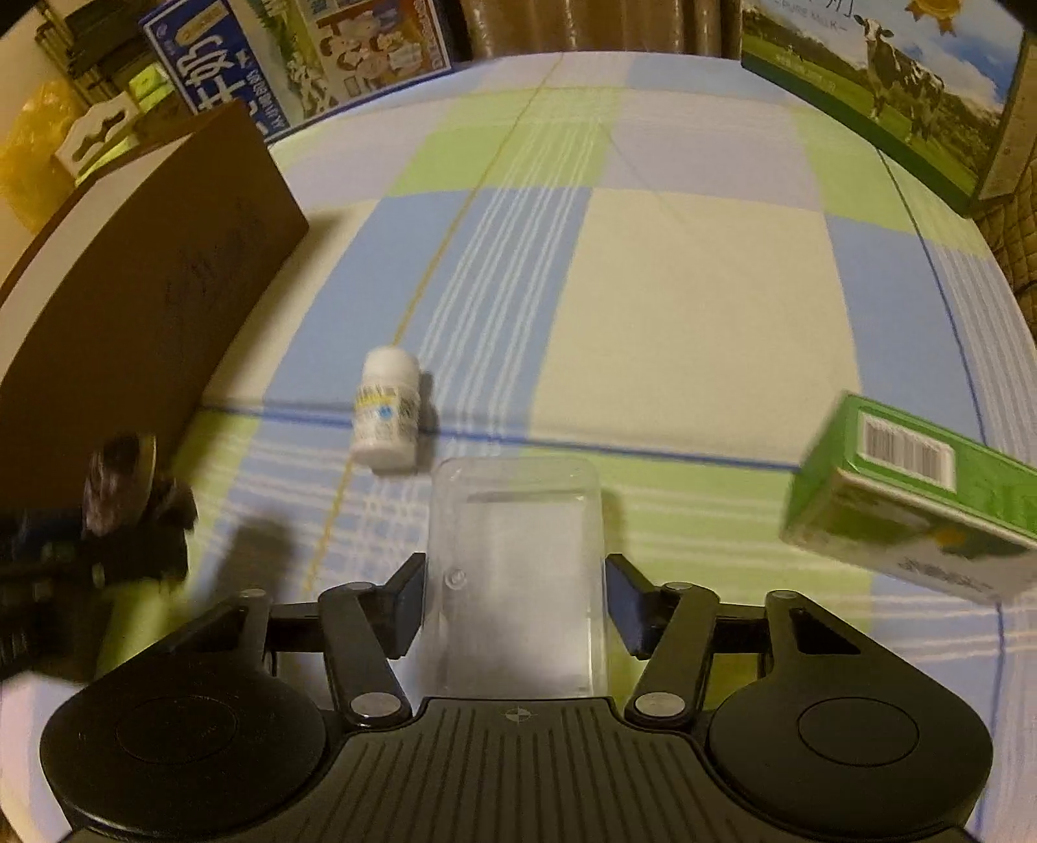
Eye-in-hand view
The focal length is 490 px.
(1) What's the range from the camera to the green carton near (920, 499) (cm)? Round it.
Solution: 10 cm
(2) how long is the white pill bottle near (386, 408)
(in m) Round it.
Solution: 0.05 m
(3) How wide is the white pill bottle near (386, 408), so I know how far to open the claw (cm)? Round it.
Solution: 3 cm
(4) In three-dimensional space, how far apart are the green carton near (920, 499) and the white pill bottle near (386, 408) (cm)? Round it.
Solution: 19 cm
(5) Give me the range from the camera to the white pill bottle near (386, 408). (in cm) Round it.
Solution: 19 cm
